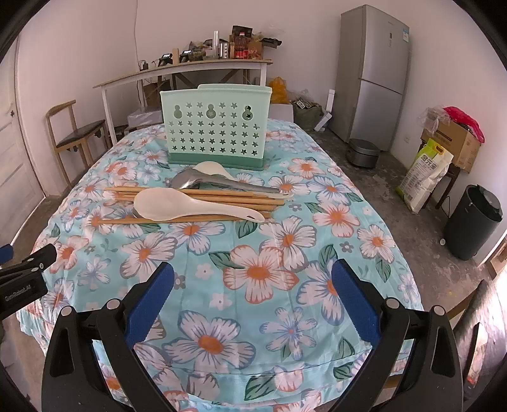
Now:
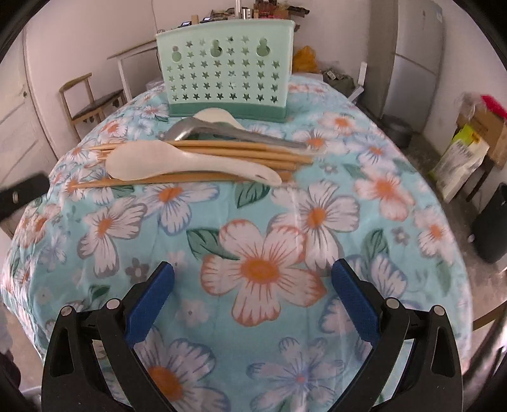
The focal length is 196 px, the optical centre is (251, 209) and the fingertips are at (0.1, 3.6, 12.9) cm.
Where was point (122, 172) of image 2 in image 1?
[150, 214]
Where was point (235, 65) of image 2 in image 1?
[225, 126]
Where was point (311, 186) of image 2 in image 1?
[284, 221]
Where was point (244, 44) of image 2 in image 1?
[233, 110]
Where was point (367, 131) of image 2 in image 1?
[325, 173]
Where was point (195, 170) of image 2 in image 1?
[206, 213]
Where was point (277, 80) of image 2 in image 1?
[257, 138]
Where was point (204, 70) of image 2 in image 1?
[200, 128]
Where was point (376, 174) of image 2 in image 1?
[330, 207]
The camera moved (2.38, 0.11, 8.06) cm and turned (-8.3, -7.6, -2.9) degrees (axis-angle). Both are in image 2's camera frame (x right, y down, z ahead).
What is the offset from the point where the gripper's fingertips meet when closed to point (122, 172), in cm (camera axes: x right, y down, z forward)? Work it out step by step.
Same point in image 1: (150, 214)
Lens distortion: too large to triangulate
Depth ≈ 14.9 cm
Right of the camera ≈ -11.9 cm
Down from the camera ≈ -3.4 cm
From the fingertips = (right, down, depth) − fingertips = (-11.9, -3.4, 14.9) − (0.1, 3.6, 12.9) = (-12.0, -7.0, 2.0) cm
Would the fingertips close on that exact spot? no
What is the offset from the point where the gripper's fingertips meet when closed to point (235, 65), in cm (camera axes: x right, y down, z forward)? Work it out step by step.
Same point in image 1: (225, 126)
Lens distortion: too large to triangulate
Depth ≈ 19.1 cm
Right of the camera ≈ -1.9 cm
Down from the camera ≈ -17.6 cm
From the fingertips = (right, down, depth) − fingertips = (-1.9, -17.6, 19.1) − (0.1, 3.6, 12.9) = (-2.0, -21.2, 6.2) cm
Would the fingertips close on that exact spot? no
